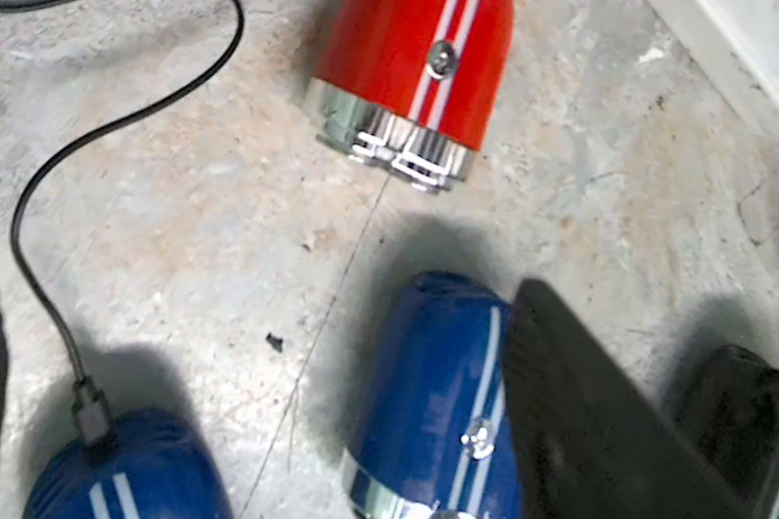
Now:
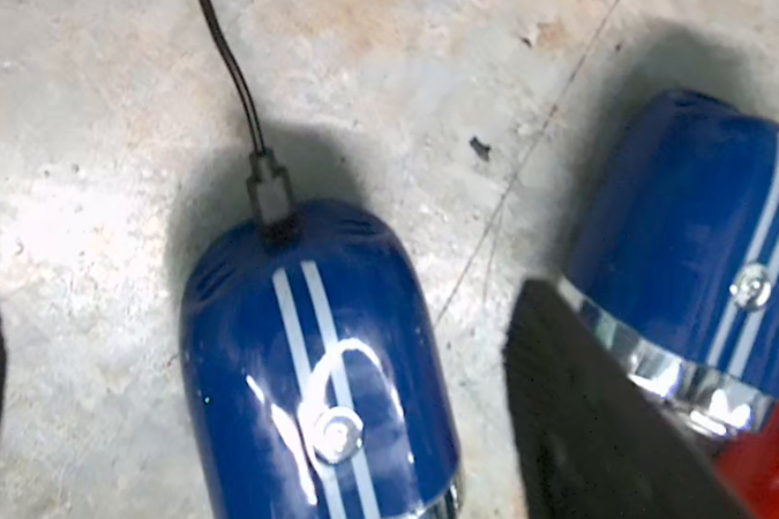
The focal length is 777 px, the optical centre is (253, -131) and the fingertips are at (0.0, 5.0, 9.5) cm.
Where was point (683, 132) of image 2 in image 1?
[427, 314]
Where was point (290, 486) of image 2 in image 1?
out of view
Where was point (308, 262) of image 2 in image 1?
[120, 473]
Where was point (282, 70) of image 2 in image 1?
[104, 302]
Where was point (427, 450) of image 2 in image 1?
out of view
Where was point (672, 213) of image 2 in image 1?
[416, 386]
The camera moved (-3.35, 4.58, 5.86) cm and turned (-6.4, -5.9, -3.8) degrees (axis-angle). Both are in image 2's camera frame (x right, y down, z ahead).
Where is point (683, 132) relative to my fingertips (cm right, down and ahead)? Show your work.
Match in image 1: (427, 314)
Lens distortion: small
With the camera's turn undone = (427, 314) rotated by (6.4, 5.9, 3.8) degrees = (474, 228)
Parallax in x = 474 − 683 = -209 px
Pixels from centre = 474 − 253 = 221 px
Depth = (focal length × move right − pixels from centre × move ahead) / parallax = (777 × (-3.35) − 221 × 5.86) / (-209) = (-2602.95 − 1295.06) / (-209) = -3898.01 / (-209) = 18.7 cm
Right of the camera ≈ 10.4 cm
Down from the camera ≈ 5.9 cm
From the fingertips = (right, down, depth) − fingertips = (10.4, 5.9, 18.7) − (0.0, 5.0, 9.5) = (10.4, 0.9, 9.2) cm
Would closing now pinch that exact spot? no
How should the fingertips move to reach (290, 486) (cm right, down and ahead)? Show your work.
Match in image 1: out of view, so can't triangulate
Estimated depth ≈ 16.2 cm
Right of the camera ≈ 0.8 cm
Down from the camera ≈ 12.1 cm
From the fingertips = (right, down, depth) − fingertips = (0.8, 12.1, 16.2) − (0.0, 5.0, 9.5) = (0.8, 7.1, 6.7) cm
Would closing now pinch that exact spot? no
